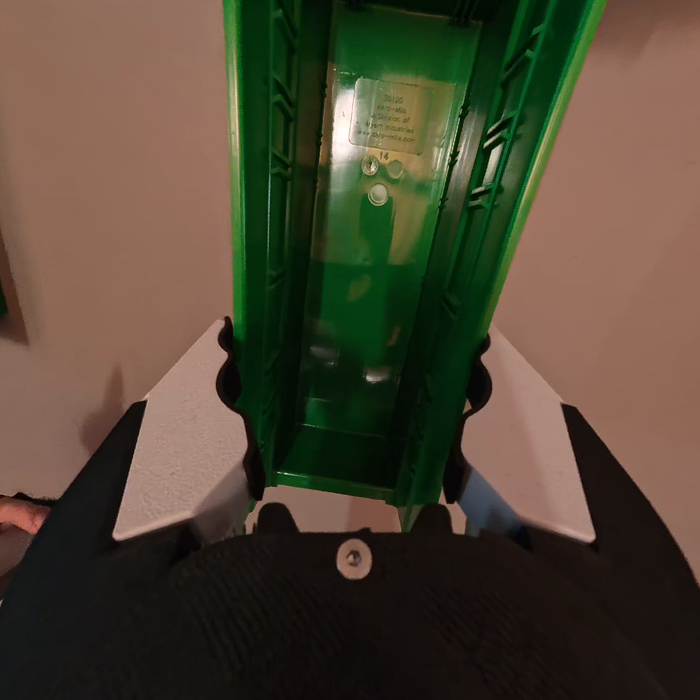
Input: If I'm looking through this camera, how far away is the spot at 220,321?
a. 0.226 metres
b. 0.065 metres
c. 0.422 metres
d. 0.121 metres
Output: d
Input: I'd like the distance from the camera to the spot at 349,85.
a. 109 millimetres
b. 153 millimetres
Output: b
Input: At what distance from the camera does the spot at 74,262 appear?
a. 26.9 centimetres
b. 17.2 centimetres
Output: a
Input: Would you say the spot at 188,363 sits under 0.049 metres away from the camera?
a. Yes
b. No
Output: b
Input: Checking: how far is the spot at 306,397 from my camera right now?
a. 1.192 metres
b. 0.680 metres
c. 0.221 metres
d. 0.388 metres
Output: c
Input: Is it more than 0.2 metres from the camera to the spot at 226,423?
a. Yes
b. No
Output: b
